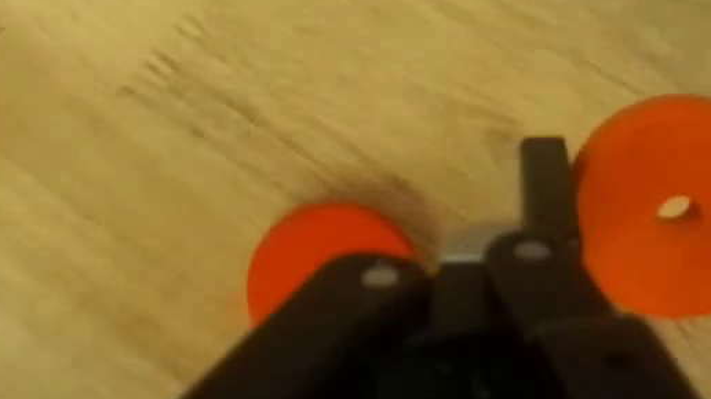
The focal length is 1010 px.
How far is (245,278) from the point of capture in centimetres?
22.7

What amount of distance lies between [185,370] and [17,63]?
0.074 meters

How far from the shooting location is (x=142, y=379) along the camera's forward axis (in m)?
0.232

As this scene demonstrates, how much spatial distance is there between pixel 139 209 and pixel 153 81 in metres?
0.028

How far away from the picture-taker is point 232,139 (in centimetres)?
22.0

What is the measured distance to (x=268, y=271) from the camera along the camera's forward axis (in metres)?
0.214

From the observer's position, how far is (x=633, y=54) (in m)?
0.215

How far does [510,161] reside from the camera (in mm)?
221

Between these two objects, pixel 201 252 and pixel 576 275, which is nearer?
pixel 576 275

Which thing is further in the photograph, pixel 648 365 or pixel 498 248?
pixel 498 248

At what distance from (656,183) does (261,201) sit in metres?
0.095

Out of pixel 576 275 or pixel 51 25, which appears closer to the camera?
pixel 576 275

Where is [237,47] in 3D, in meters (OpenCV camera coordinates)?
(-0.024, -0.032, 0.216)

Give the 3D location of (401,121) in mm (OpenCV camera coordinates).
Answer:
(10, -17, 219)

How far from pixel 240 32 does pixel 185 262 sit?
5.1 cm

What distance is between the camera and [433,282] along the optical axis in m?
0.127

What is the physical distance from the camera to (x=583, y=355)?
0.320 ft
